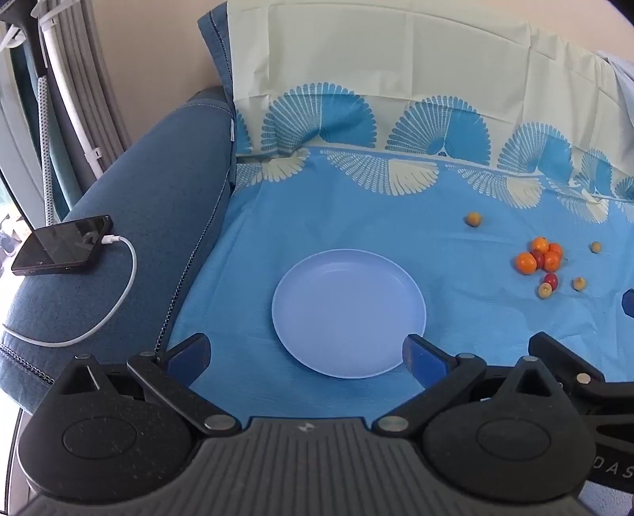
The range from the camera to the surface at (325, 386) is 309 mm.
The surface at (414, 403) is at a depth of 67 mm.
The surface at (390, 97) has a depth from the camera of 538 mm.
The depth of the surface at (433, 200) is 530 mm.
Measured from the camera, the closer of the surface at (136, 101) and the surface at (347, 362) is the surface at (347, 362).
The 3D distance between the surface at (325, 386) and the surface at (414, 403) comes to 261 mm.
